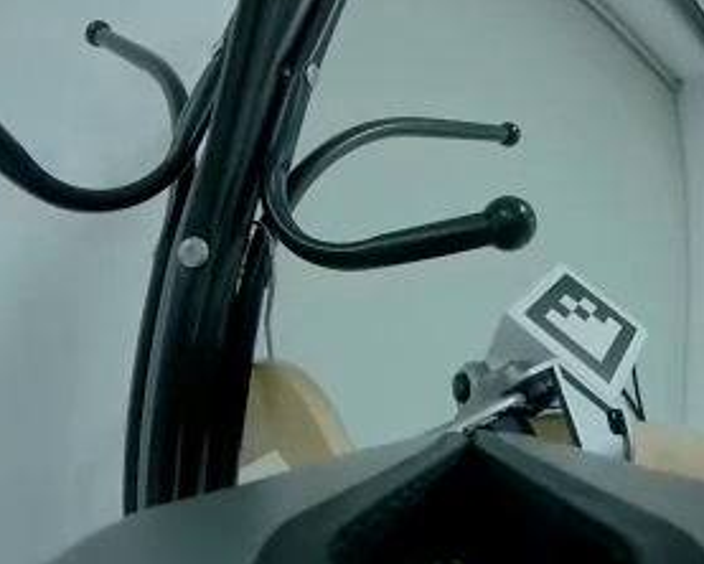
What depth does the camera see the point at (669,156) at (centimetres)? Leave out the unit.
111.4

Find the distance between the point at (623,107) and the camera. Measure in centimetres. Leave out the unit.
100.2

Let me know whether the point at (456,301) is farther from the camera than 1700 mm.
no

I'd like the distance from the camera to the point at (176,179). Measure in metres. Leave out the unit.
0.169

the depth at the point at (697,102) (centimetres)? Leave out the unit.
109.8

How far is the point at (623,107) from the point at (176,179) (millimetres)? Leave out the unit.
1400

